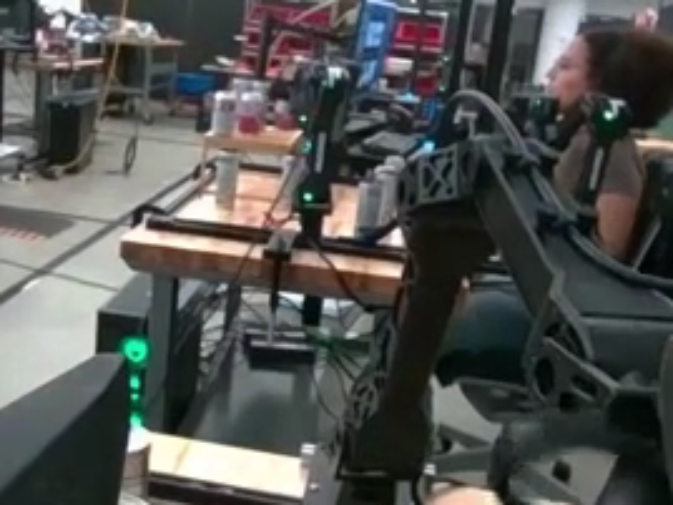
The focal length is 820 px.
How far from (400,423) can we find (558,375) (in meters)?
0.36

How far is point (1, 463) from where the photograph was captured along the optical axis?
2.70 inches

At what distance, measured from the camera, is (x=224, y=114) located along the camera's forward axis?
2347 millimetres

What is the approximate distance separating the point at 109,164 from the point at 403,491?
559.3 cm

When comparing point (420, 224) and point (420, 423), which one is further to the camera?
point (420, 423)

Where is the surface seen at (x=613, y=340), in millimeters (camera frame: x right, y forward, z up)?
(121, 367, -39)

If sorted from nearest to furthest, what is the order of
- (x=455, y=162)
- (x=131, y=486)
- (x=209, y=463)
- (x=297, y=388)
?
(x=455, y=162)
(x=131, y=486)
(x=209, y=463)
(x=297, y=388)

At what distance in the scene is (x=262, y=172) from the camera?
7.859ft

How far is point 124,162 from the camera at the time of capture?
606.5cm

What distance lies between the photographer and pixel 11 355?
3.06 m

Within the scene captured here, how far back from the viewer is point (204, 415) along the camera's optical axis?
2.48m

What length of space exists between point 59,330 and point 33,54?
112.26 inches

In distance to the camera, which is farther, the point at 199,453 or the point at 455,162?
the point at 199,453

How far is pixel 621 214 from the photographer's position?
6.440 feet

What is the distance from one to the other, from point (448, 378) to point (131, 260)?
2.786 feet

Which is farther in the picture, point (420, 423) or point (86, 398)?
point (420, 423)

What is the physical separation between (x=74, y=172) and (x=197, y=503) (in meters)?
5.41

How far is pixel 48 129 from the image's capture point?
5641mm

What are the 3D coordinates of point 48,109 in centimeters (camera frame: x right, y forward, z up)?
(-203.4, 561.2, 101.0)

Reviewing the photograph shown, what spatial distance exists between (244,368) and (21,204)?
2.81 metres

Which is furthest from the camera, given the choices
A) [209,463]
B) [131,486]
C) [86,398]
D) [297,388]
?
[297,388]

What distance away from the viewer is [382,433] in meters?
0.72

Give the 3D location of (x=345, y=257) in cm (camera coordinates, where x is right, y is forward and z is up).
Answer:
(1.6, 184.0, -1.1)
